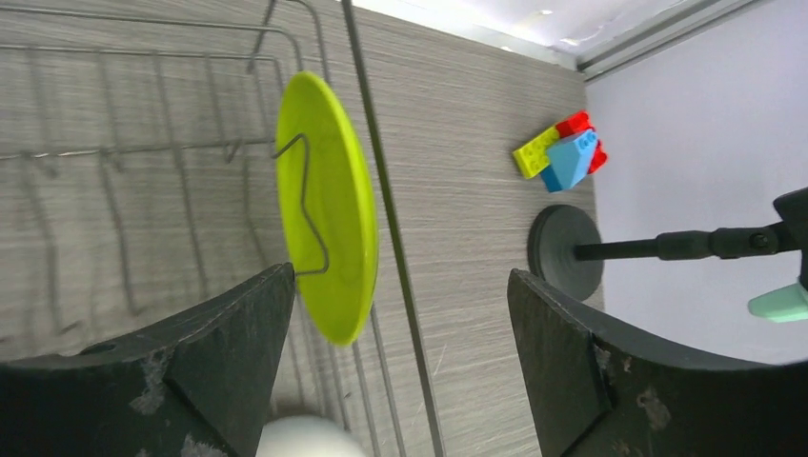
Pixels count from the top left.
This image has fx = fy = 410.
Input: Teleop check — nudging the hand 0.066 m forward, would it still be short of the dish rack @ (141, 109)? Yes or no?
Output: yes
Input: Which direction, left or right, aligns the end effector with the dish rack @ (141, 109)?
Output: left
